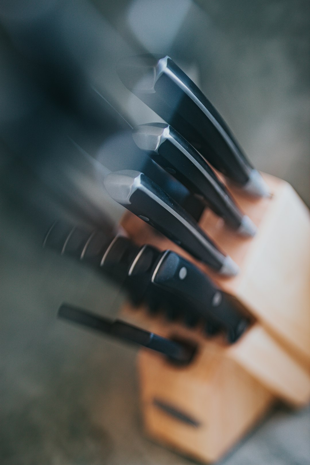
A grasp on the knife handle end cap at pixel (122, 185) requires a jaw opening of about 2.1 cm.
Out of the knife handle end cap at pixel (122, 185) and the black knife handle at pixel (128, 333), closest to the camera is the knife handle end cap.
